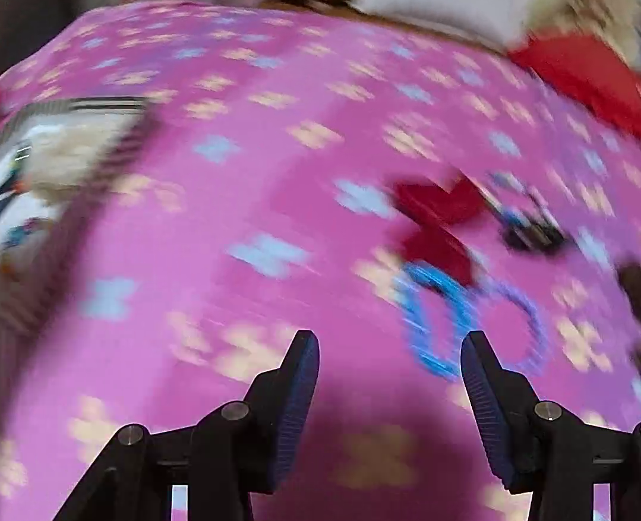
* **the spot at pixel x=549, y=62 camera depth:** 20 inches.
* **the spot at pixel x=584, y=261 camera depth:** 10 inches.
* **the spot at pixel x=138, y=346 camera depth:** 8 inches.
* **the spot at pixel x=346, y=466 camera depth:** 7 inches.
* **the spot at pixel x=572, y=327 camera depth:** 9 inches.
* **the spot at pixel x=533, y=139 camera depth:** 14 inches.
